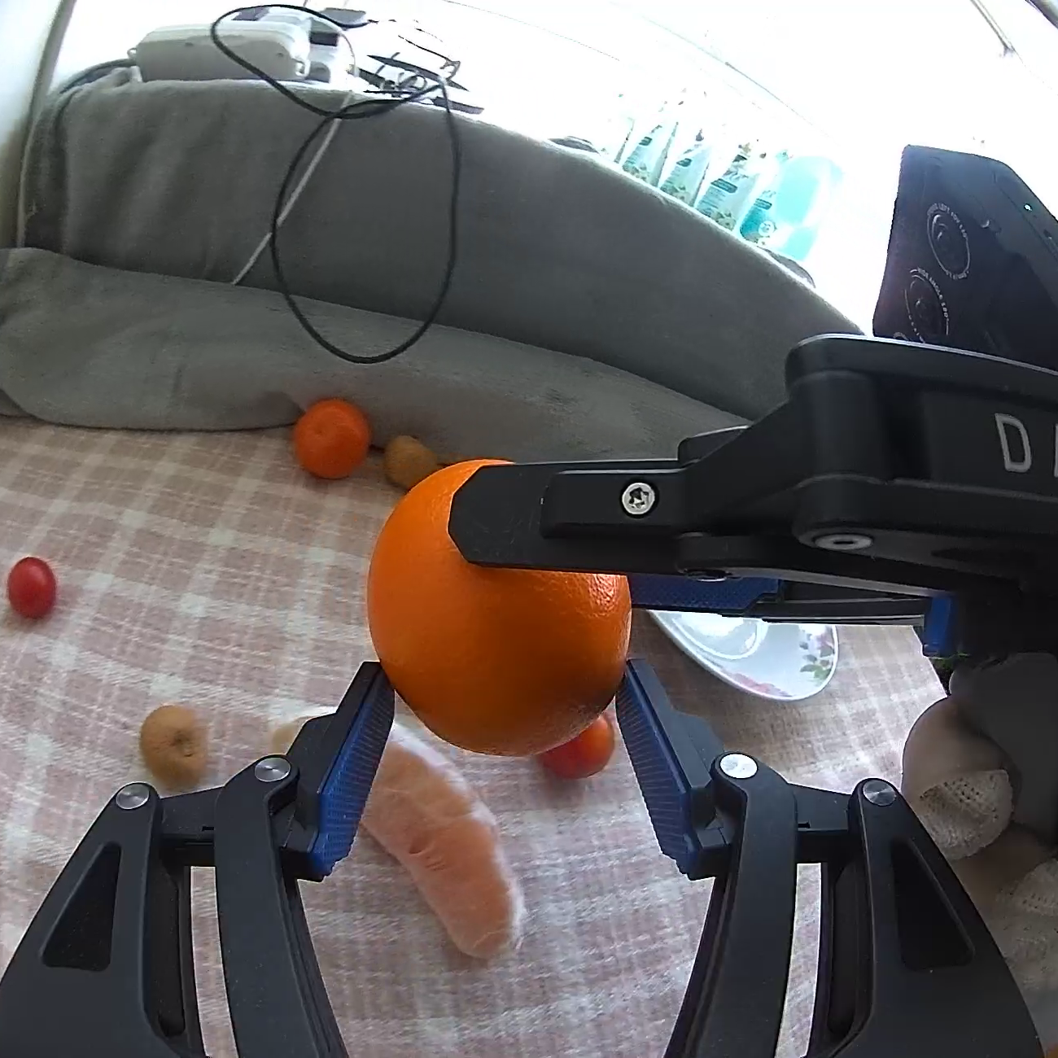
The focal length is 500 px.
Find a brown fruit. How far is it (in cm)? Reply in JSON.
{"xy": [173, 740], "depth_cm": 12.5}
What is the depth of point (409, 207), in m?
0.234
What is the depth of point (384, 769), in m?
0.149
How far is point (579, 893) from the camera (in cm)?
15.2
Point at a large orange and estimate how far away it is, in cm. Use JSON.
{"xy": [508, 662], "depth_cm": 9.6}
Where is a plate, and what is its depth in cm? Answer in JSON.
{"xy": [780, 662], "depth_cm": 26.0}
